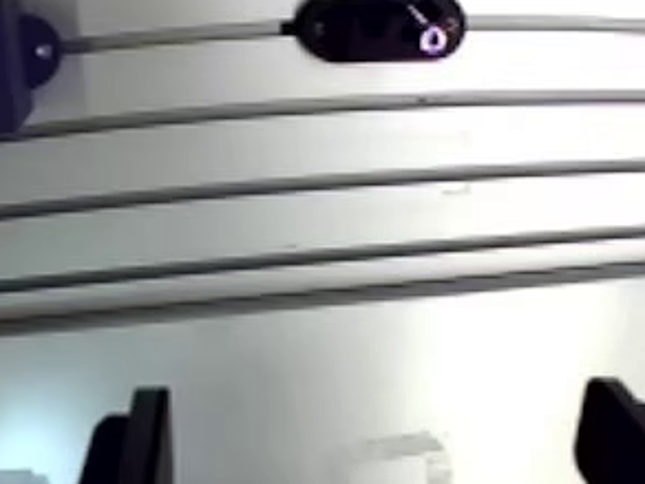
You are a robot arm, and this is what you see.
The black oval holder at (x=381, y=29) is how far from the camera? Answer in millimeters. 508 mm or so.
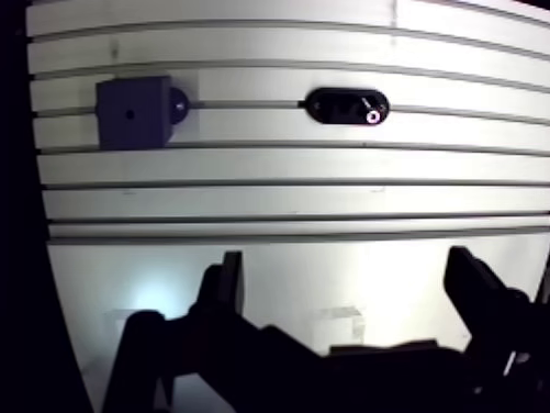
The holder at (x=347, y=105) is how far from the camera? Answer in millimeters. 502 mm or so.
